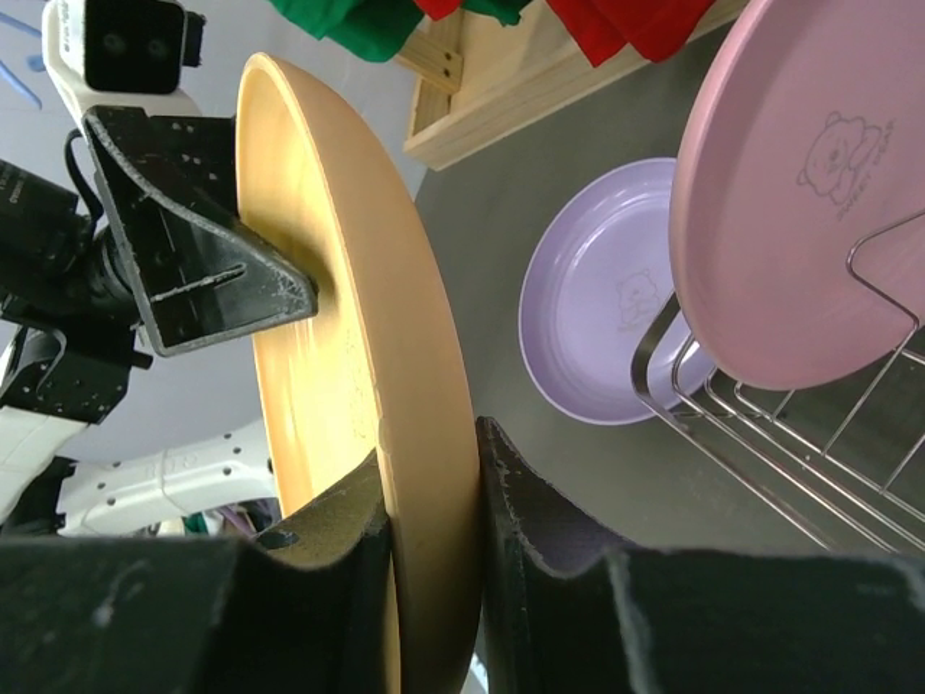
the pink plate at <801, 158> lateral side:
Right.
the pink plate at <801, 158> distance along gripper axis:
12.7 centimeters.
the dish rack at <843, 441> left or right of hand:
Right.
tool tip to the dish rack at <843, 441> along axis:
7.8 centimeters.
